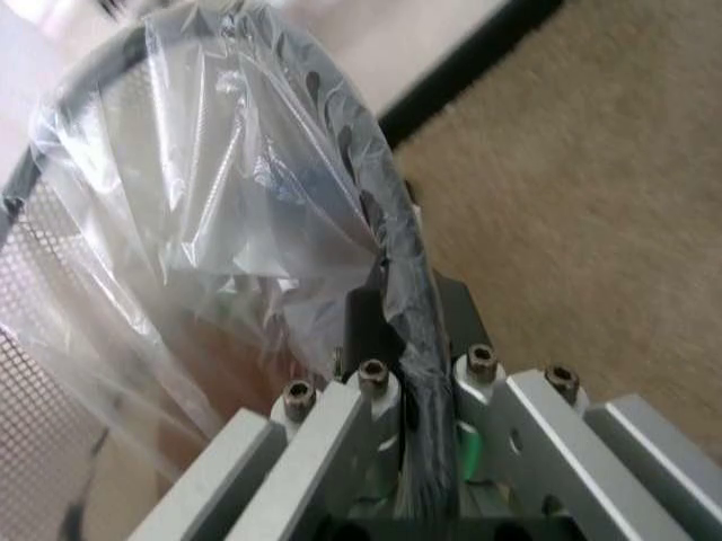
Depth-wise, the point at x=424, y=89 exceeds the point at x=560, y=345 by 11.6 cm.
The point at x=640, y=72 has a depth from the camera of 34.9 cm.
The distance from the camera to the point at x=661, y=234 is 30.5 cm.
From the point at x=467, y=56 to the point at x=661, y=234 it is 24.2 cm.
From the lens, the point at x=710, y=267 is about 28.2 cm away.
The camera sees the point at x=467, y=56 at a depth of 42.7 cm.
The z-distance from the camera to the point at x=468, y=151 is 43.0 cm.
